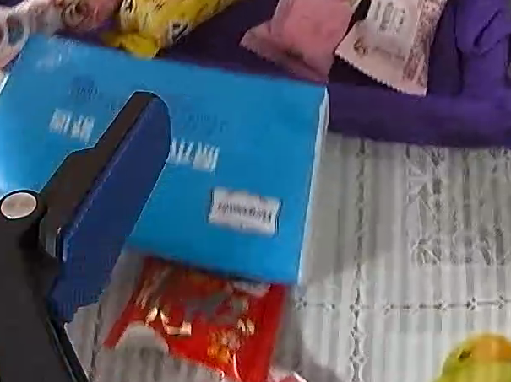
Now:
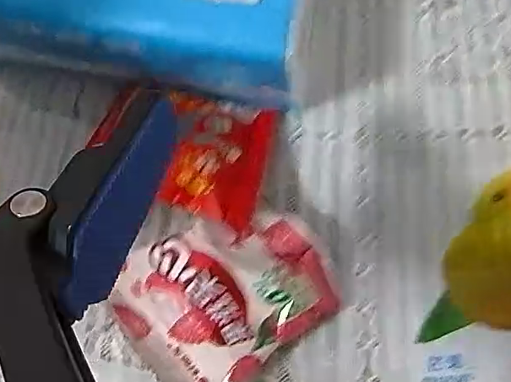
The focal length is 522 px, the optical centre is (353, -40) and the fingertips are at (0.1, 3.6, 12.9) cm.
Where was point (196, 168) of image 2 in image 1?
[222, 343]
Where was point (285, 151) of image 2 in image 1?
[292, 317]
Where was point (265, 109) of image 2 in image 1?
[274, 283]
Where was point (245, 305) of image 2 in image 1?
out of view
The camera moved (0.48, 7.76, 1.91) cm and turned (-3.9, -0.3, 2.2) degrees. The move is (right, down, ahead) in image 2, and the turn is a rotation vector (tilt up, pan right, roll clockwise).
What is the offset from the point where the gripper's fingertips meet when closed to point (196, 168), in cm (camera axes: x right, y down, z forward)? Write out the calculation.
Same point in image 1: (222, 343)
Lens distortion: too large to triangulate
Estimated depth: about 15.5 cm
Right of the camera: about -5.1 cm
Down from the camera: about 6.8 cm
Offset = (right, down, depth) - fingertips = (-5.1, 6.8, 15.5) - (0.1, 3.6, 12.9) = (-5.2, 3.2, 2.6) cm
Would closing now pinch that exact spot? no
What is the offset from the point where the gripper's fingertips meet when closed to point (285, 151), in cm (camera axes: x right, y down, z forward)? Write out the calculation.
Same point in image 1: (292, 317)
Lens distortion: too large to triangulate
Estimated depth: about 18.7 cm
Right of the camera: about -2.5 cm
Down from the camera: about 7.2 cm
Offset = (right, down, depth) - fingertips = (-2.5, 7.2, 18.7) - (0.1, 3.6, 12.9) = (-2.6, 3.6, 5.8) cm
Would closing now pinch that exact spot? no
